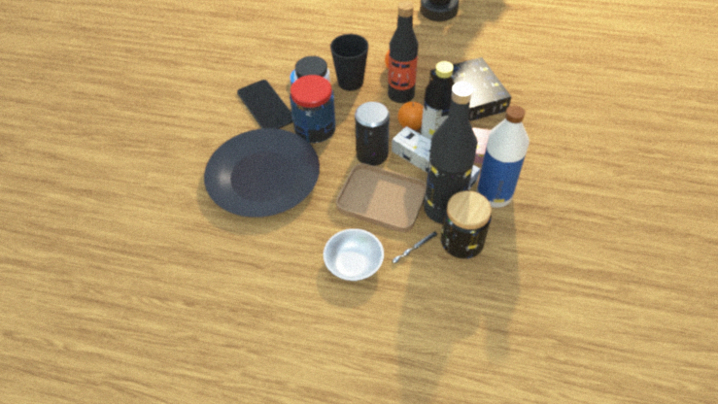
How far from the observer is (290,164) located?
3.977 ft

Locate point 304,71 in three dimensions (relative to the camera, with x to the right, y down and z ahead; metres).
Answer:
(-0.112, -0.270, 1.230)

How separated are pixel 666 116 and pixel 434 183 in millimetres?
585

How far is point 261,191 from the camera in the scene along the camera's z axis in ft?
3.84

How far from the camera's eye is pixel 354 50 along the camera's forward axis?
4.365ft

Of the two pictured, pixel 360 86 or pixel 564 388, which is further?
pixel 360 86

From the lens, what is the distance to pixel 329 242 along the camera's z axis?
1071 mm

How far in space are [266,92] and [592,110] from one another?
0.71m

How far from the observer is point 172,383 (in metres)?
0.95

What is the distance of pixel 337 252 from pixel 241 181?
260 mm

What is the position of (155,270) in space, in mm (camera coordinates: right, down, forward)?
(-365, 123, 1072)

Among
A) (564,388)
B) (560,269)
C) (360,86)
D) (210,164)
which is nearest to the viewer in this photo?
(564,388)

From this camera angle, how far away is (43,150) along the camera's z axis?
125.4cm

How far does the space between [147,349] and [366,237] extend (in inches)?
16.37

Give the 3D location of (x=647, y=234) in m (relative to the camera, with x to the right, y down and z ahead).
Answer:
(0.520, 0.058, 1.103)

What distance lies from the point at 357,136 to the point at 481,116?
29.4 cm

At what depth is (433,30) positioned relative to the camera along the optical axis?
1471 millimetres

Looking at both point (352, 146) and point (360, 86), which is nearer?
point (352, 146)

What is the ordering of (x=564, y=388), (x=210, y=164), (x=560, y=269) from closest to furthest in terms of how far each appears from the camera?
(x=564, y=388) < (x=560, y=269) < (x=210, y=164)

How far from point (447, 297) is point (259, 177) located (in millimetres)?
439

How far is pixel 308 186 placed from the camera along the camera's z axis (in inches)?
45.63

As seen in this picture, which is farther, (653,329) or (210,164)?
(210,164)

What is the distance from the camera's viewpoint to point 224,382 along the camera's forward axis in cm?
94.7
